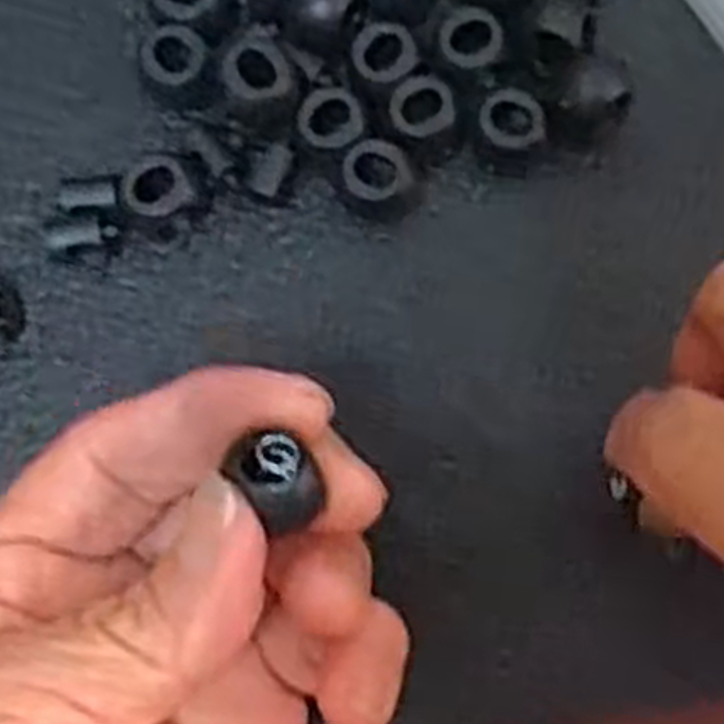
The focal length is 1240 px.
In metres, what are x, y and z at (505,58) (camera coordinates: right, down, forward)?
(0.032, -0.066, 0.277)

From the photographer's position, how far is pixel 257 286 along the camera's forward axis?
280 mm

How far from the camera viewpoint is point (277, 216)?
0.927ft

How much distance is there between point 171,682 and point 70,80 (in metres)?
0.157

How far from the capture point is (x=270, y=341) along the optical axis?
0.276 metres

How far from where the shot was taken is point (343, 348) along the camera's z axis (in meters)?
0.273

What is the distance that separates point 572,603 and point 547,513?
2.1cm

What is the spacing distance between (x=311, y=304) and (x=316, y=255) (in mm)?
11

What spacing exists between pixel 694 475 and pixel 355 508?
0.186ft

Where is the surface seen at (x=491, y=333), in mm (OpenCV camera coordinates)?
(29, -6, 276)

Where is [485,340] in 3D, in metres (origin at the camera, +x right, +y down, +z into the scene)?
(0.027, -0.005, 0.276)

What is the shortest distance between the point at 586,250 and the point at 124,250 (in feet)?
0.335

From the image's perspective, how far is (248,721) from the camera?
9.13 inches

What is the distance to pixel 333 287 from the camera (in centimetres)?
27.7

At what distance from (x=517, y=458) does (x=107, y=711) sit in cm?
11.2

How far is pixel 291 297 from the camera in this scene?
0.277 meters

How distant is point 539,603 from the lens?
0.884 ft

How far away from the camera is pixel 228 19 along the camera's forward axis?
0.932 feet
